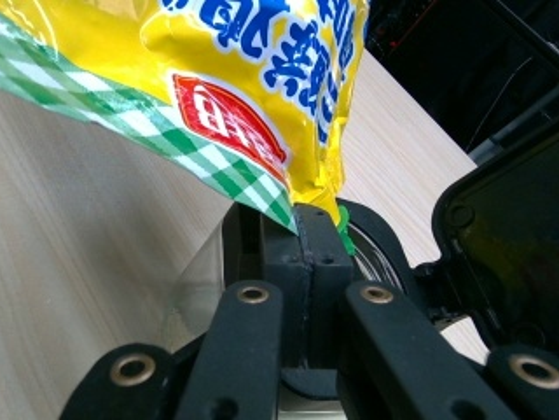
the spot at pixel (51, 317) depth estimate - 15 centimeters
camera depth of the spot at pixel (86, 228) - 18 centimeters
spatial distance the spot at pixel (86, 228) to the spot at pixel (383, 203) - 24 centimeters
